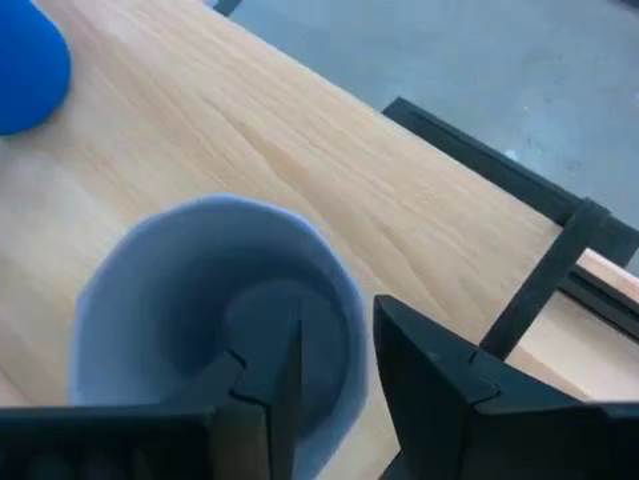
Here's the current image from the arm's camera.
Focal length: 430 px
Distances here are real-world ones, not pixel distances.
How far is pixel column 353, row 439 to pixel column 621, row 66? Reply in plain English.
Best guess: 56.9 inches.

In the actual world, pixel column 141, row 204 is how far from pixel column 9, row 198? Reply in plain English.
3.5 inches or so.

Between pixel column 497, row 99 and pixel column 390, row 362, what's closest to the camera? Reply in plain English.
Pretty sure it's pixel column 390, row 362.

